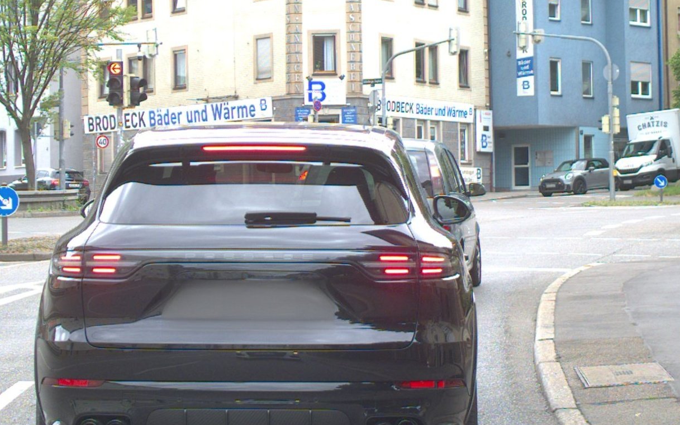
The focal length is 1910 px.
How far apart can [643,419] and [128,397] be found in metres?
4.00

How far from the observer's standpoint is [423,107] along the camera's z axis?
253 ft

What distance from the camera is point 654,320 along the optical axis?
15474mm

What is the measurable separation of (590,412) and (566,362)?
1924 mm

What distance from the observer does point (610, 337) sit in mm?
14210

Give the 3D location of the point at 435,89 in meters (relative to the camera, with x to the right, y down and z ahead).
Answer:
(3.89, -4.99, 78.16)

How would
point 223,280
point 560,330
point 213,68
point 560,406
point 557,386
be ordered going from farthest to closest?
point 213,68
point 560,330
point 557,386
point 560,406
point 223,280

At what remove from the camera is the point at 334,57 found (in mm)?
79273

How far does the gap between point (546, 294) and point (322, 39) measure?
5483cm

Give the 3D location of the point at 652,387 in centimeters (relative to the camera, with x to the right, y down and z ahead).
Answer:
(190, 106, 1170)

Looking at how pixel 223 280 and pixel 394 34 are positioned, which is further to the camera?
pixel 394 34

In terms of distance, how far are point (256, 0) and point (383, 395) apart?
69.4 meters

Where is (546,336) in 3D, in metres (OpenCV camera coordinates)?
(1.64, 0.98, 15.33)

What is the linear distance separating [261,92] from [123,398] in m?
68.6

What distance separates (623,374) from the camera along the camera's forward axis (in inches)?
484

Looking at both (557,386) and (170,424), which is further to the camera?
(557,386)

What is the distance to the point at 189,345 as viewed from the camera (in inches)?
306

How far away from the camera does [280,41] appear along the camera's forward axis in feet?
248

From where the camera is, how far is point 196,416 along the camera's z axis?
25.2 feet

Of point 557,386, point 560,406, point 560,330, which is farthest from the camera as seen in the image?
point 560,330

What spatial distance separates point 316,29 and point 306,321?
218ft

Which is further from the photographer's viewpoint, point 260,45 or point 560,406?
point 260,45

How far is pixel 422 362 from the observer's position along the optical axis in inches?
307
